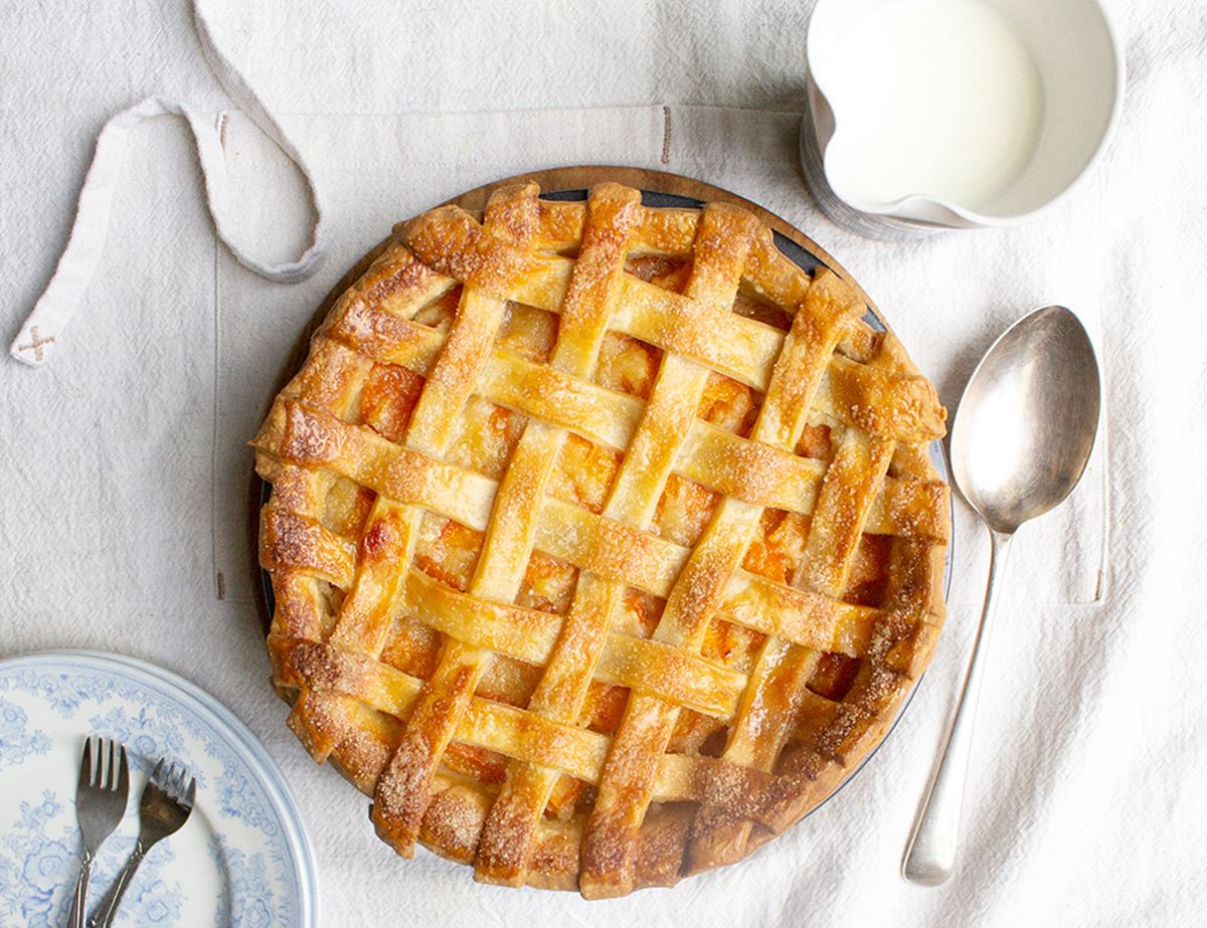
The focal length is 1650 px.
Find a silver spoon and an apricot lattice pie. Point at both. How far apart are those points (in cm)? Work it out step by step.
Silver spoon: pixel (1008, 490), depth ≈ 61.3 cm
Apricot lattice pie: pixel (596, 536), depth ≈ 54.8 cm
Difference in the image plane ≈ 15.3 cm
Depth difference = 61.3 - 54.8 = 6.5 cm
Distance = √(difference in the image plane² + depth difference²) = √(15.3² + 6.5²) = 16.6 cm
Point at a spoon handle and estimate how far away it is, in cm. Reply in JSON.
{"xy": [955, 754], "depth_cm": 61.5}
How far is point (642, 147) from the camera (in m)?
0.619
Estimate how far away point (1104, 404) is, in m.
0.632
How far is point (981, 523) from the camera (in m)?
0.623
